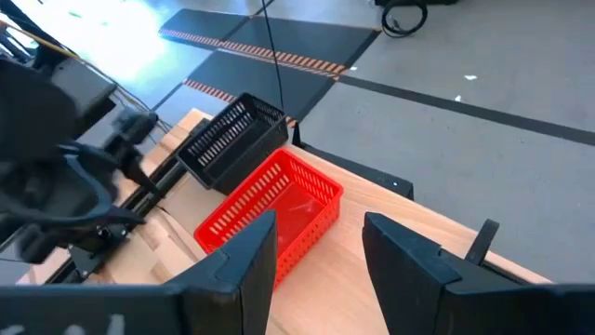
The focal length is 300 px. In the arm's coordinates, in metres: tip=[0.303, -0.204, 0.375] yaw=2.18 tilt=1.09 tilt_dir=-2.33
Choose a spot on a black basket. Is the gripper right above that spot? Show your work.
Black basket: pixel (232, 140)
Going straight down, the gripper lands: below the picture
Error right in the picture: about -0.214 m
Error up in the picture: about 0.321 m
Picture right, in the arm's axes = (cos(yaw), sin(yaw)) = (cos(2.18), sin(2.18)) = (-0.572, 0.820)
Picture up, in the arm's axes = (-sin(yaw), cos(yaw)) = (-0.820, -0.572)
Move = error right * picture right + error up * picture up = -0.214 * (-0.572, 0.820) + 0.321 * (-0.820, -0.572) = (-0.141, -0.359) m
Target = tip + move = (0.303, -0.204) + (-0.141, -0.359) = (0.162, -0.563) m
Distance to move = sqrt((-0.141)^2 + (-0.359)^2) = 0.386 m
Lined up (within 0.02 m)? 0.386 >= 0.02, so no
